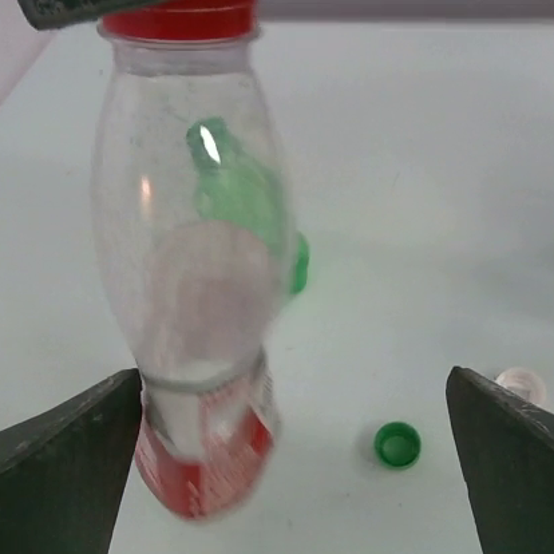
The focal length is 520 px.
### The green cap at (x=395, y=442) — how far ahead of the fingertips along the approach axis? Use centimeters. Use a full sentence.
Only counting the approach direction, the green cap at (x=395, y=442) is forward of the fingertip plane by 7.5 cm.

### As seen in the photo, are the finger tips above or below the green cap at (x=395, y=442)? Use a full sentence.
In the photo, the finger tips are above the green cap at (x=395, y=442).

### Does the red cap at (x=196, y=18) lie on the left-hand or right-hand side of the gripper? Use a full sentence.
With the gripper as reference, the red cap at (x=196, y=18) sits to the left.

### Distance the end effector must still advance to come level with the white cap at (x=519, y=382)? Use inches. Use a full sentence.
The approach depth from the fingertips to the white cap at (x=519, y=382) is about 4.1 in.

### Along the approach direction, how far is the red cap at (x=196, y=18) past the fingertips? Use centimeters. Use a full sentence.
The fingertips would come level with the red cap at (x=196, y=18) after a forward move of 2.4 cm.

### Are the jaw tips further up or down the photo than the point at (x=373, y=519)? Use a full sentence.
The jaw tips are further up in the photo.

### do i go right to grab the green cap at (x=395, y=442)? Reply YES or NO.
YES.

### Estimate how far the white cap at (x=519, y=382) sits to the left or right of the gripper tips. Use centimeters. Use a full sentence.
With respect to the gripper tips, the lateral displacement of the white cap at (x=519, y=382) is 14.7 cm right.

